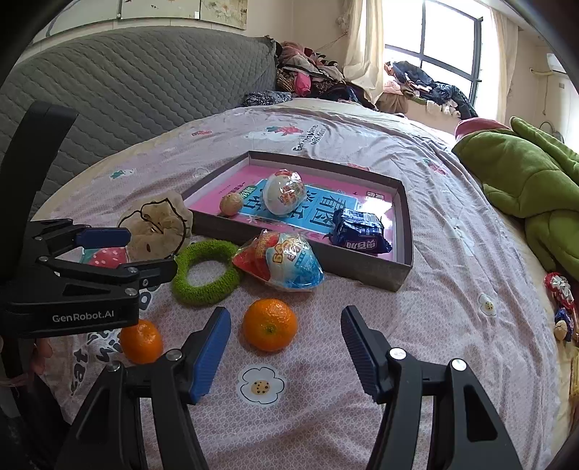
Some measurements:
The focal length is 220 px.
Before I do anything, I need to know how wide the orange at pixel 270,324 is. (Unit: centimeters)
The orange at pixel 270,324 is roughly 3.9 centimeters across.

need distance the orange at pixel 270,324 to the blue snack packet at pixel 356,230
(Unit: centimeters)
In the real scene, the orange at pixel 270,324 and the blue snack packet at pixel 356,230 are separated by 13.6 centimeters, point to point.

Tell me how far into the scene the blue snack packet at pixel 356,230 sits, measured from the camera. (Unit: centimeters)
The z-distance from the camera to the blue snack packet at pixel 356,230 is 22.8 centimeters.

